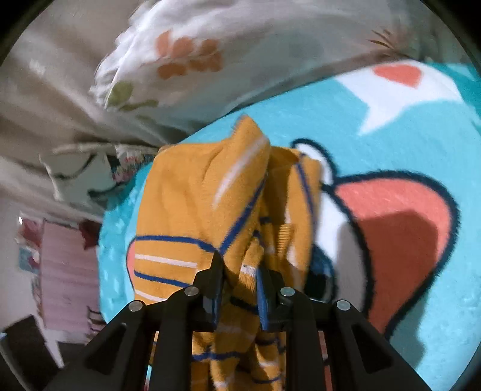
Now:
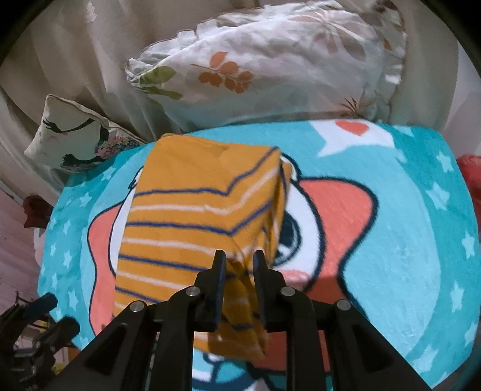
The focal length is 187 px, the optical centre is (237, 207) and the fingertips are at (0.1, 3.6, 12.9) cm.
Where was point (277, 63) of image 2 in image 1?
[243, 10]
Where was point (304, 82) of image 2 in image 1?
[299, 21]
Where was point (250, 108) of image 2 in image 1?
[246, 83]
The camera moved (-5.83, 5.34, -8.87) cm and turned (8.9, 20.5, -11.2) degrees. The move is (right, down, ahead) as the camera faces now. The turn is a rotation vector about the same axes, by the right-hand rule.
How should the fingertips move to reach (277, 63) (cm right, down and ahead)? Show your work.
Same point in image 1: (243, 10)
Lens distortion: large, but it mostly cancels out here
With the camera's turn undone = (243, 10) rotated by (-8.9, -20.5, 11.2) degrees = (210, 58)
Disparity in x = 210 - 277 = -67 px
Pixels from centre = 210 - 237 = -27 px
Depth = (focal length * move right - pixels from centre * move ahead) / disparity = (187 * (-5.83) - (-27) * (-8.87)) / (-67) = (-1090.21 - 239.49) / (-67) = -1329.7 / (-67) = 19.8 cm
Right of the camera ~ 5.6 cm
Down from the camera ~ -19.9 cm
From the fingertips = (right, down, depth) - fingertips = (5.6, -19.9, 19.8) - (0.1, 3.6, 12.9) = (5.5, -23.5, 6.9) cm
Between the fingers? no
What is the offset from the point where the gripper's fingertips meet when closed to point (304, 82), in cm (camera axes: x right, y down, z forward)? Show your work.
Same point in image 1: (299, 21)
Lens distortion: too large to triangulate
Depth by eye ~ 22.4 cm
Right of the camera ~ 10.2 cm
Down from the camera ~ -19.0 cm
From the fingertips = (right, down, depth) - fingertips = (10.2, -19.0, 22.4) - (0.1, 3.6, 12.9) = (10.1, -22.6, 9.5) cm
Between the fingers? no
